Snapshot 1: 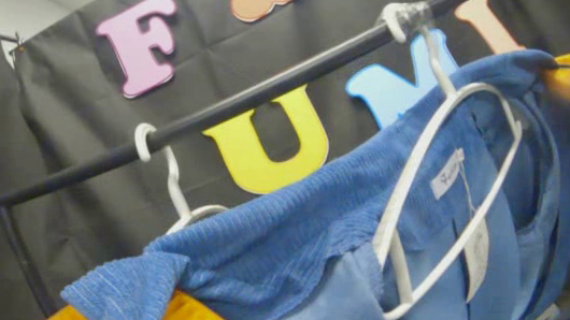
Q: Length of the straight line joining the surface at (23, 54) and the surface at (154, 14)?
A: Approximately 0.529 m.
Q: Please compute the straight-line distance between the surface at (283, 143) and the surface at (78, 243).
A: Approximately 0.693 m.
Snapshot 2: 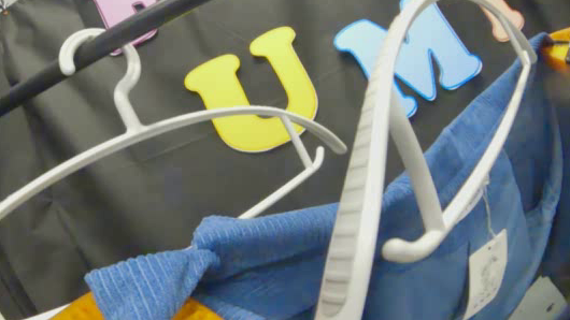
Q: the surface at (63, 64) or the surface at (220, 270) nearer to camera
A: The surface at (220, 270).
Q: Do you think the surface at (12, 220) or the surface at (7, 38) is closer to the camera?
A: The surface at (12, 220).
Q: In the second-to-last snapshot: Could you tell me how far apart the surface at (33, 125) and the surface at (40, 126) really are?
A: Approximately 0.030 m.
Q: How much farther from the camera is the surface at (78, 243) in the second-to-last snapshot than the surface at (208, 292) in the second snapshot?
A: 0.740 m.
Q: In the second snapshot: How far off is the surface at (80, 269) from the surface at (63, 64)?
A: Approximately 0.845 m.
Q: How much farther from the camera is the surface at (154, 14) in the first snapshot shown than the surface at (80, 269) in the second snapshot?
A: 0.127 m.
